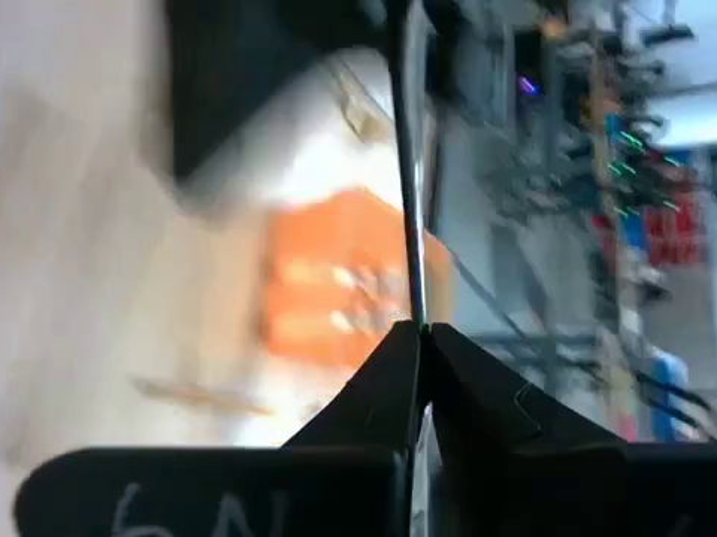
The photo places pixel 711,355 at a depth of 4.00 m.
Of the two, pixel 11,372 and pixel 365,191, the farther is pixel 365,191.
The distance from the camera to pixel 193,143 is 0.13 m.
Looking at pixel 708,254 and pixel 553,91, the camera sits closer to pixel 553,91.
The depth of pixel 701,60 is 3.43 m.
